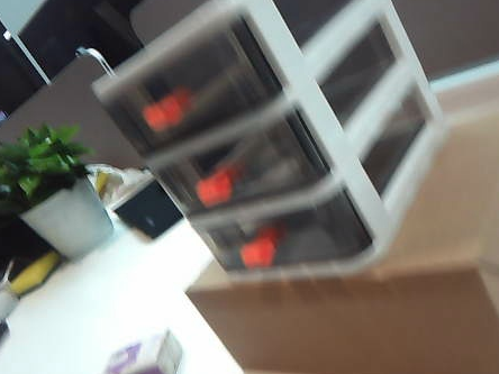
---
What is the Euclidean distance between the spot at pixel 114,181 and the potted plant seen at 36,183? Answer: approx 48.3cm
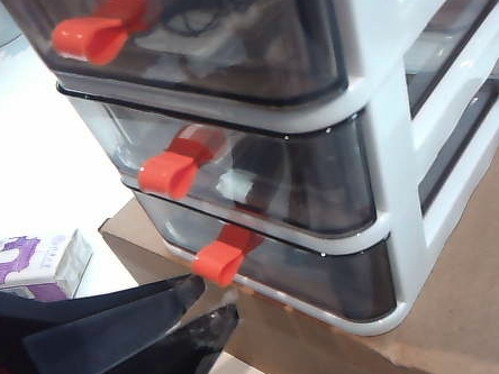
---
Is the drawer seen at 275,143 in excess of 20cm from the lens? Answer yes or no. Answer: No
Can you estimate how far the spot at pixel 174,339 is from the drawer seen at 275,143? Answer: My estimate is 8.1cm.
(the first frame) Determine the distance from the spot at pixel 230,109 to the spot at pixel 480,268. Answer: 15.2cm or so.
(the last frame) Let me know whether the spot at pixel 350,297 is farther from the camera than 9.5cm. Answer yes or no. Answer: Yes
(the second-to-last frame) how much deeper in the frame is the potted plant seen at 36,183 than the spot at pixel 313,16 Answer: 66.8cm.
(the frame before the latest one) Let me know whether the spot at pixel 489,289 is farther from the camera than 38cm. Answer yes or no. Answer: No
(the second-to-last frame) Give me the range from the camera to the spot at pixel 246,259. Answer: Approximately 32.2cm.
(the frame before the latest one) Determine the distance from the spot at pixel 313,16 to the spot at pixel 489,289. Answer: Somewhere around 17.8cm.
